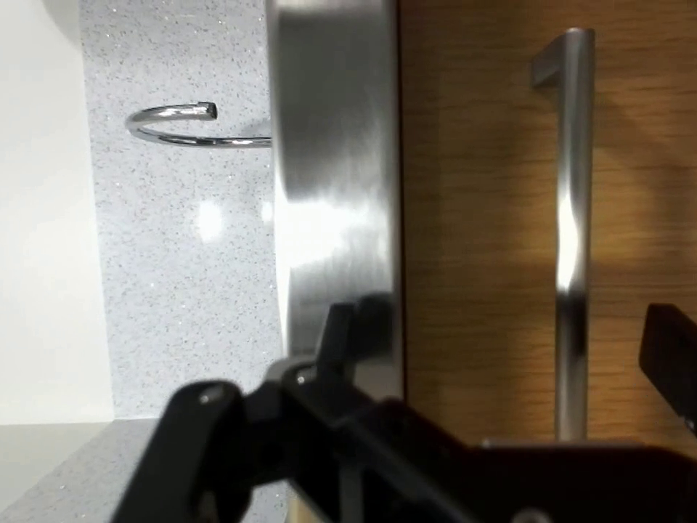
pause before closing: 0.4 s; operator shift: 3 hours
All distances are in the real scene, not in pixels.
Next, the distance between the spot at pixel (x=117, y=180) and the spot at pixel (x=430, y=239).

86.7 cm.

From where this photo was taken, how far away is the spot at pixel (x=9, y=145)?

94.0 cm.

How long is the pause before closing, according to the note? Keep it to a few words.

0.4 s

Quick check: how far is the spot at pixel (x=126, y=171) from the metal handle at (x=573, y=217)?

90.4 cm.

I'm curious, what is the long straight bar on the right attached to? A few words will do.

A wood-grain panel

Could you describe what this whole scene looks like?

The view seems turned on its side, showing a wood-grain panel with a straight metal handle beside a shiny brushed-metal strip. To the left is a pale speckled surface with a curved chrome piece in front of it, next to a plain white area. Dark parts of a gripper reach in along the bottom and right edges.

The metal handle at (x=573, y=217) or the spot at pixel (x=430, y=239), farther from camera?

The spot at pixel (x=430, y=239).

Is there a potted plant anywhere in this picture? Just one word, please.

No

